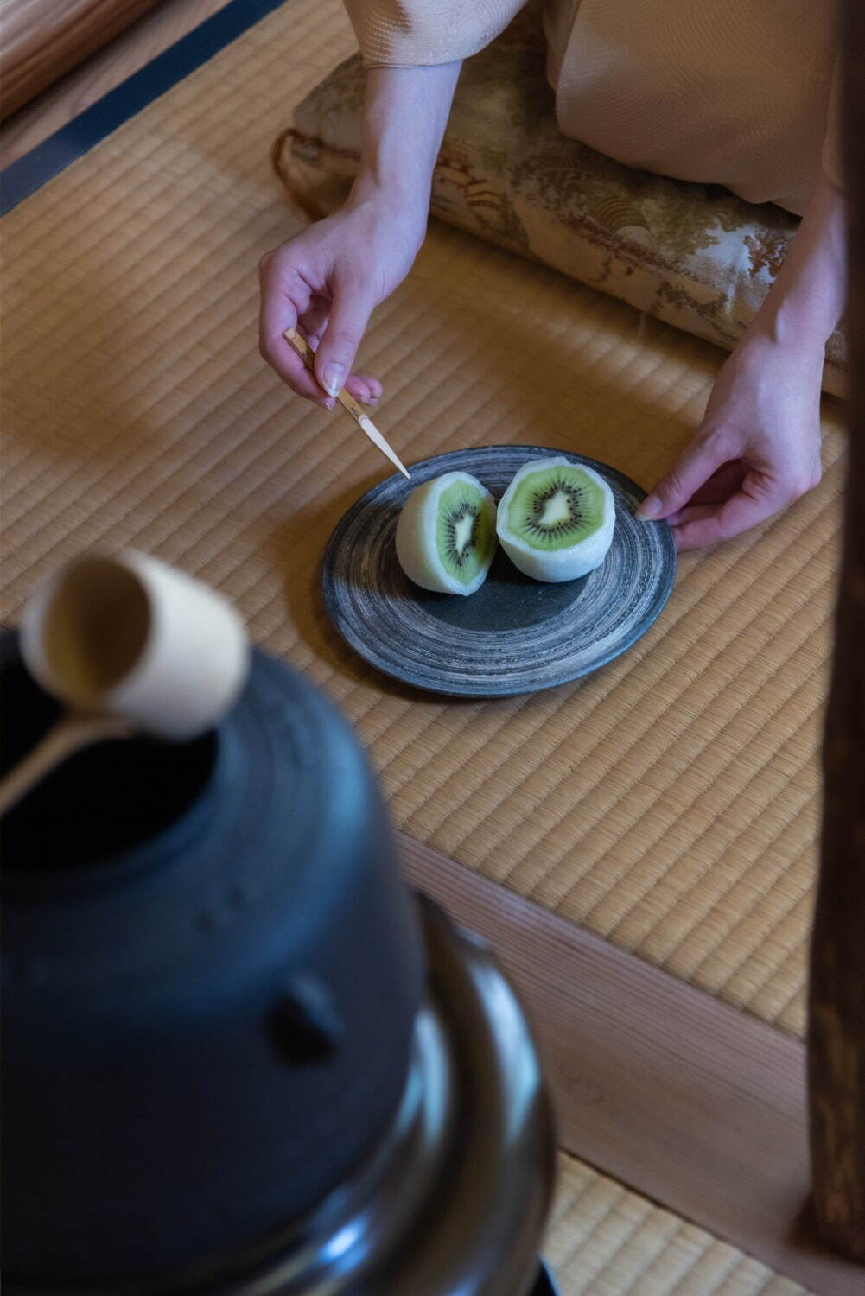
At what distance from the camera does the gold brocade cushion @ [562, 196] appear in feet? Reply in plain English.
Measured from the camera, the gold brocade cushion @ [562, 196] is 4.7 feet away.
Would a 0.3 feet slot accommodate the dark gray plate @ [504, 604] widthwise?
no
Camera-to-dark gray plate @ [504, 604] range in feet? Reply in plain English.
Relative to the camera, the dark gray plate @ [504, 604] sits at a depth of 4.1 feet.
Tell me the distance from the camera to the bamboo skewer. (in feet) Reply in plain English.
The distance from the camera to the bamboo skewer comes out to 4.3 feet.
